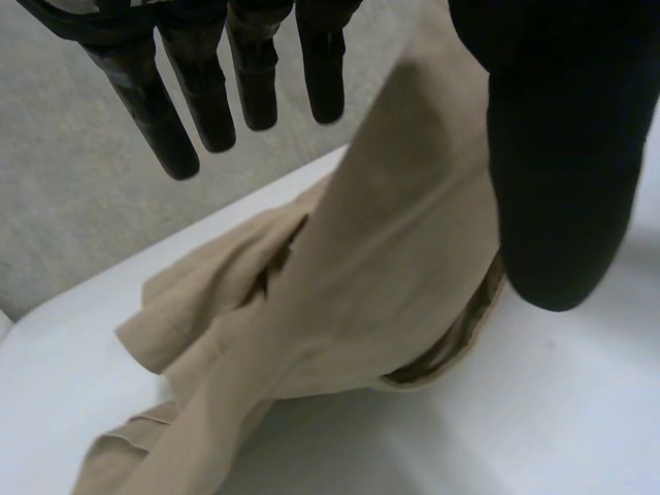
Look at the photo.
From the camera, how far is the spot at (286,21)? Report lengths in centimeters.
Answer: 67.7 cm
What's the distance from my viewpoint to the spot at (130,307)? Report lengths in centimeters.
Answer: 51.2 cm
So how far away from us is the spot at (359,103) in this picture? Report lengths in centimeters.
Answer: 77.0 cm
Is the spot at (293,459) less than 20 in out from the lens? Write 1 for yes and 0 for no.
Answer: 1
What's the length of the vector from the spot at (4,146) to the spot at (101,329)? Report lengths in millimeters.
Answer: 333 mm
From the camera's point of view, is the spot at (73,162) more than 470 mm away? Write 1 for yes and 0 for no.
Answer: 1
